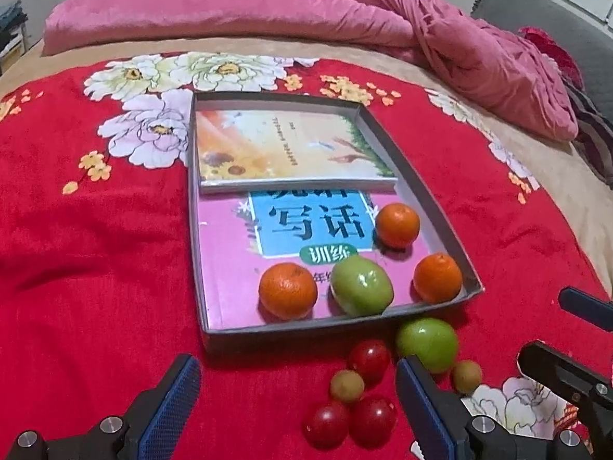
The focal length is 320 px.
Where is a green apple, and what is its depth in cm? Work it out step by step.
Location: (362, 285)
Opposite edges: (345, 258), (376, 315)
Apparent size = sqrt((376 - 345)^2 + (315 - 258)^2) = 65 px
Actual size ≈ 4.5 cm
Distance = focal length * actual size / apparent size = 320 * 4.5 / 65 = 22.2 cm
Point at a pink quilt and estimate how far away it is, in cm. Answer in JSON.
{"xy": [307, 16], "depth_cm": 55.5}
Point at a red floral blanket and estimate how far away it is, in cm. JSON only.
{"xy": [47, 282], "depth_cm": 20.1}
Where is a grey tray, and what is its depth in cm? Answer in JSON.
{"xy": [432, 209], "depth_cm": 29.9}
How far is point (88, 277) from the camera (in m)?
0.216
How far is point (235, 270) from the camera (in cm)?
23.8
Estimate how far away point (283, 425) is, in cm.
18.7
